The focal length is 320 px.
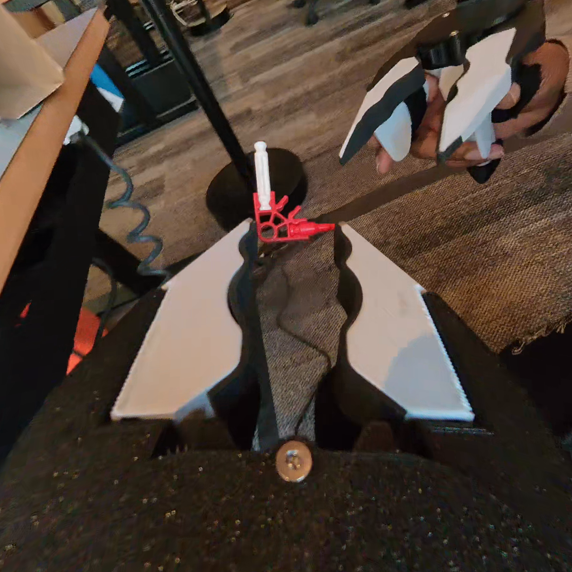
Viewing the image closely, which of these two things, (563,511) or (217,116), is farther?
(217,116)

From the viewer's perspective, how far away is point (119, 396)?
0.069 meters

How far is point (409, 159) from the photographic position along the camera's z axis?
1.017 metres

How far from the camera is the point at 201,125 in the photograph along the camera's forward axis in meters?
1.658

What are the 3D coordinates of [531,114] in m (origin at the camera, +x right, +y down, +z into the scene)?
(0.195, -0.137, 0.233)

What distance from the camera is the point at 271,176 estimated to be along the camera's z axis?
3.639 ft

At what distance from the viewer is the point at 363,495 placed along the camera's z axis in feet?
0.166

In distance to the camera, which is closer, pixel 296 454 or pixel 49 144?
pixel 296 454

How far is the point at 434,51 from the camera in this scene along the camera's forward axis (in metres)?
0.212

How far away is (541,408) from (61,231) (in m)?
0.538

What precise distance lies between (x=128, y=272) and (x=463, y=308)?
3.109ft

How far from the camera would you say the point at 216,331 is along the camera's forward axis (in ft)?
0.273

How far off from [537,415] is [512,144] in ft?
3.767

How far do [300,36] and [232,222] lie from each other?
1.569 metres

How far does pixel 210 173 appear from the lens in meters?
1.382

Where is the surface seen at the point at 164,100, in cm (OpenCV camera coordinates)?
(-78.1, -120.9, 198.7)

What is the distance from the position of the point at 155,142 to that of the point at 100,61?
0.424 metres

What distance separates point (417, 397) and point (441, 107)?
0.827ft

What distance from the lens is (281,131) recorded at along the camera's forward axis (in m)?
1.370

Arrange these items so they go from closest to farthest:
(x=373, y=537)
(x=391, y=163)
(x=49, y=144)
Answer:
(x=373, y=537)
(x=391, y=163)
(x=49, y=144)

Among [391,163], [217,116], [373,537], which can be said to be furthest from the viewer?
[217,116]

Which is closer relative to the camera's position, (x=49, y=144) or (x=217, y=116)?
(x=49, y=144)

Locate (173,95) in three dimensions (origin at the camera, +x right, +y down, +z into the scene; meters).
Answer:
(-0.724, -1.235, 1.979)
